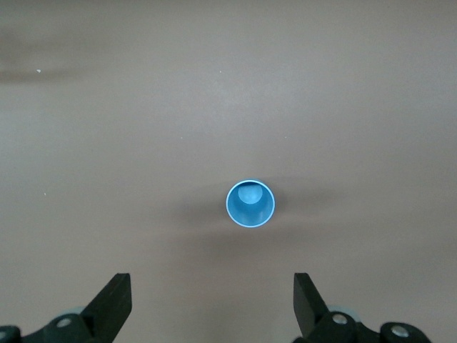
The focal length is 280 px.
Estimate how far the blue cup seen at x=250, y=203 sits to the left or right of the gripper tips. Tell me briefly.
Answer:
Probably 0.048 m to the right.
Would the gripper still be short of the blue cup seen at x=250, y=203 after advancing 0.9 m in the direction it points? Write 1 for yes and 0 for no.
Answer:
0
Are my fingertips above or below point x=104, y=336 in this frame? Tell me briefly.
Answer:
In the frame, the fingertips are above point x=104, y=336.
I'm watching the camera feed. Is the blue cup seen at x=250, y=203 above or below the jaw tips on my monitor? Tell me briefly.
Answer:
The blue cup seen at x=250, y=203 appears above the jaw tips in the picture.
